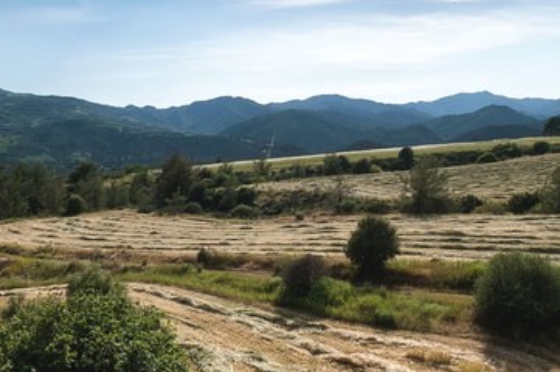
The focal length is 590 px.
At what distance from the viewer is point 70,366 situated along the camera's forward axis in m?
12.7

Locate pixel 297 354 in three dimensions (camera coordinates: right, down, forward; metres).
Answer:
(0.58, 6.05, 20.43)

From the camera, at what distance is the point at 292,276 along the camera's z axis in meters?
27.3

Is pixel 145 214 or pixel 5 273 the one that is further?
pixel 145 214

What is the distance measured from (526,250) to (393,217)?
19836 millimetres

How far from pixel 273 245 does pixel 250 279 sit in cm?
898

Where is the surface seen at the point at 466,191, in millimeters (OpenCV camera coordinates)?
(20600, 985, 67227)

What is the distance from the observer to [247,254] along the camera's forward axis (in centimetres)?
3484

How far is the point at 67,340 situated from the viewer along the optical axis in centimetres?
1304

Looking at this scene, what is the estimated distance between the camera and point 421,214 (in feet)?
176

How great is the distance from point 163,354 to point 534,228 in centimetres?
3150

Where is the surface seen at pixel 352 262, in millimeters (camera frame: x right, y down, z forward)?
(3598, 3969, 29436)

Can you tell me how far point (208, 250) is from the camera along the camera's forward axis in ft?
120

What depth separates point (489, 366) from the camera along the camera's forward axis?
60.5 ft

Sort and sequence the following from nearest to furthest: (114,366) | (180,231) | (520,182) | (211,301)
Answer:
(114,366) < (211,301) < (180,231) < (520,182)

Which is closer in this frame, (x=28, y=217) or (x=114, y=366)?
(x=114, y=366)

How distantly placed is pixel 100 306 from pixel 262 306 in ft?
41.0

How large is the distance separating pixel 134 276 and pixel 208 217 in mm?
31729

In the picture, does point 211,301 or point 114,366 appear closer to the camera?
point 114,366

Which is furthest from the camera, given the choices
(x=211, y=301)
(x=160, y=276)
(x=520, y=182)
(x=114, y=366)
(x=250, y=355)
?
(x=520, y=182)

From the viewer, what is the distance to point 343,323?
23.7 m

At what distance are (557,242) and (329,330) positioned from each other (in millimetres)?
17162

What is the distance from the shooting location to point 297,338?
2196 centimetres
